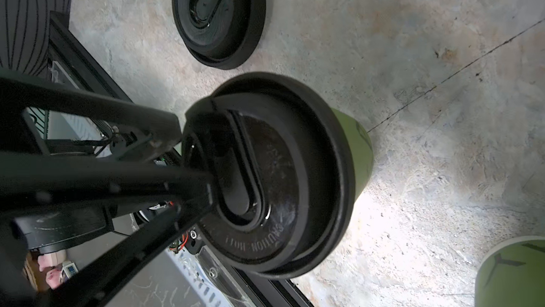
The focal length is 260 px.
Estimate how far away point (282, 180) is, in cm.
9.5
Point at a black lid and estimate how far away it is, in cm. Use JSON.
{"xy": [220, 1], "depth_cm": 20.5}
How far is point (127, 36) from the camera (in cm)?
31.4
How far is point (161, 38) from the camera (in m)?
0.285
